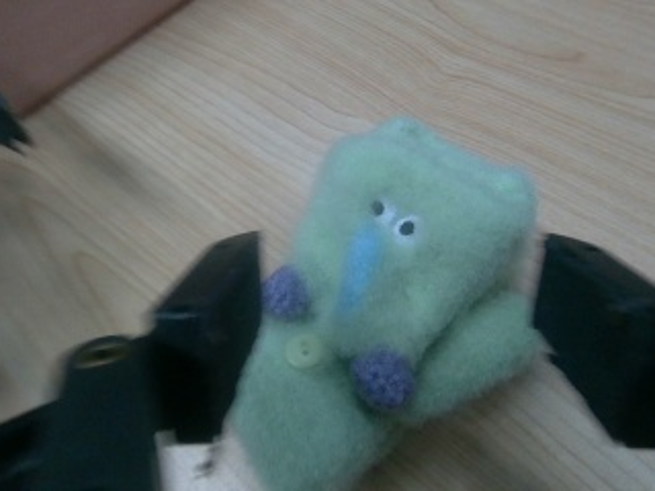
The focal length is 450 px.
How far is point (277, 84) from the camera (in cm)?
23.0
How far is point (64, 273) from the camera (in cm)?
18.7
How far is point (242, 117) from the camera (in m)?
0.22
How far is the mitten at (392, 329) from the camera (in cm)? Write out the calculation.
Physical span ~ 7.2 cm
Edge pixels: (273, 273), (500, 381)
Span in pixels = sqrt((500 - 273)**2 + (381 - 273)**2) = 251 px
Distance from the camera = focal length * physical span / span in pixels = 450 * 7.2 / 251 = 12.9 cm
